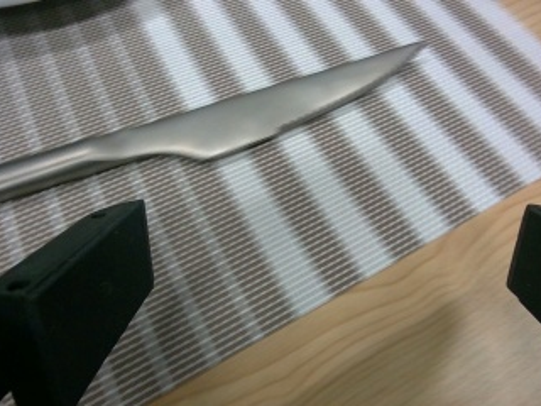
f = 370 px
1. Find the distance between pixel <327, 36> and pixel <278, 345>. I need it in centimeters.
About 12.2 centimeters.
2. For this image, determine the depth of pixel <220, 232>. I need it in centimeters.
About 11.4 centimeters.
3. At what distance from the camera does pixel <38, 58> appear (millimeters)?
About 145 millimeters.
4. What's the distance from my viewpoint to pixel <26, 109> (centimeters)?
About 13.4 centimeters.
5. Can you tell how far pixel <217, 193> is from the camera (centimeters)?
About 11.9 centimeters.
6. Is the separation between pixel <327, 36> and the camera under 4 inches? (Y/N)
N.
